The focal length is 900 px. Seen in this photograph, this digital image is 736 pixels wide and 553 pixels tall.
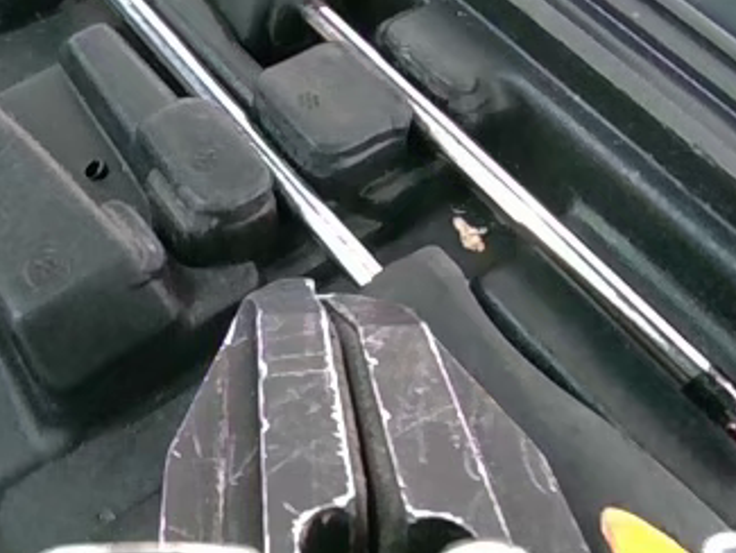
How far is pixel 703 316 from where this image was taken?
0.13m

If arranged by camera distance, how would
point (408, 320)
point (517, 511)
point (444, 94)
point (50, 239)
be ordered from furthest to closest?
point (444, 94), point (50, 239), point (408, 320), point (517, 511)

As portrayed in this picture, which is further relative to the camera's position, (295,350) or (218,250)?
(218,250)

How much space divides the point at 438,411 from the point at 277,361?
1.4cm

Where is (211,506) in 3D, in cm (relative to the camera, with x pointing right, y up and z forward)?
(-1.1, -1.7, 6.5)

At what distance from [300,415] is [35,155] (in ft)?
0.23

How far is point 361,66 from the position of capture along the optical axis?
0.446 ft

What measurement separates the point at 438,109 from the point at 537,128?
0.01 m

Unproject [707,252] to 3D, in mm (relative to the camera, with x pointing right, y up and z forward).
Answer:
(45, 3, 126)

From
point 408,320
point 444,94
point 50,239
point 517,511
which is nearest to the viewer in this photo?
point 517,511

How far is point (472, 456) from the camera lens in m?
0.07

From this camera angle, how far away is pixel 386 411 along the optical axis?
2.94 inches

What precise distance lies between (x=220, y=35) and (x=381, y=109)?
0.099 ft

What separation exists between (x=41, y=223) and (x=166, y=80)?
3.4 centimetres

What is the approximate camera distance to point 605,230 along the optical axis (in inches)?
5.25

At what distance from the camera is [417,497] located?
0.07 metres

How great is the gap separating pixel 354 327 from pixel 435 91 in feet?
0.19

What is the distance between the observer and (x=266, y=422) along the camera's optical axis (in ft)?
0.23

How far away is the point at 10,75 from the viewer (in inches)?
5.89

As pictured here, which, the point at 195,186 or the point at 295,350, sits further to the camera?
the point at 195,186

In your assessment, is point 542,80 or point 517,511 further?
point 542,80

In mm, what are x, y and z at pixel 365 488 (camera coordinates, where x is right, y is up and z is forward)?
(0, -16, 70)

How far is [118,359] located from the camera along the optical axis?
115mm
